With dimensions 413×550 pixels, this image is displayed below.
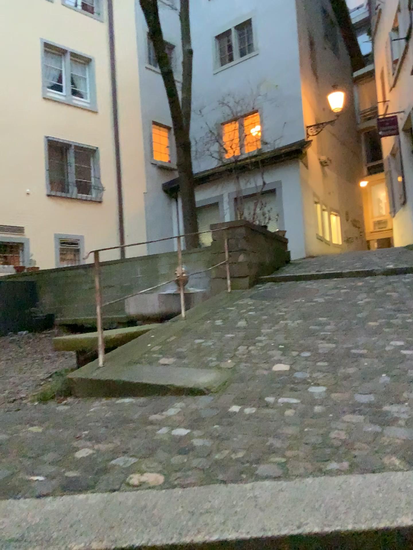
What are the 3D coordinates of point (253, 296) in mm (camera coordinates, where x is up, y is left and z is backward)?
(-292, -512, -4836)

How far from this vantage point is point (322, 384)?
2.45m

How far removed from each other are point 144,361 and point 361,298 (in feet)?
7.07

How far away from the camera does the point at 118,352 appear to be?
3.46m

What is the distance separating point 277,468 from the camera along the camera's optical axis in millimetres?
1648

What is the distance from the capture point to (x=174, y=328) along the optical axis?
13.0 feet

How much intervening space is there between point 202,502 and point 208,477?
0.57ft

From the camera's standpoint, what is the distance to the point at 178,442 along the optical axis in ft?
6.34

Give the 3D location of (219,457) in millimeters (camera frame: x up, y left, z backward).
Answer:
(-732, -54, -1767)

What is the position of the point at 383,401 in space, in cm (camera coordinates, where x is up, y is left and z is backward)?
(-63, -84, -215)

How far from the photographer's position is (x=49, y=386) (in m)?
3.00

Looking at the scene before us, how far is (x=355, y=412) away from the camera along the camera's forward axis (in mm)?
2088

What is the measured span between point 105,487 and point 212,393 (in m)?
1.00

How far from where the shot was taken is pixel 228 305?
15.1 ft

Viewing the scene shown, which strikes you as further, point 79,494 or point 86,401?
point 86,401

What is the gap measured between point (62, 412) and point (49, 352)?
7.69 feet

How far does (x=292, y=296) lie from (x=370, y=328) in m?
1.34

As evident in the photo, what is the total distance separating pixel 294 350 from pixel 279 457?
1373 millimetres

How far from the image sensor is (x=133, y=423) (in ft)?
7.25

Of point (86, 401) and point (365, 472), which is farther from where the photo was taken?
point (86, 401)
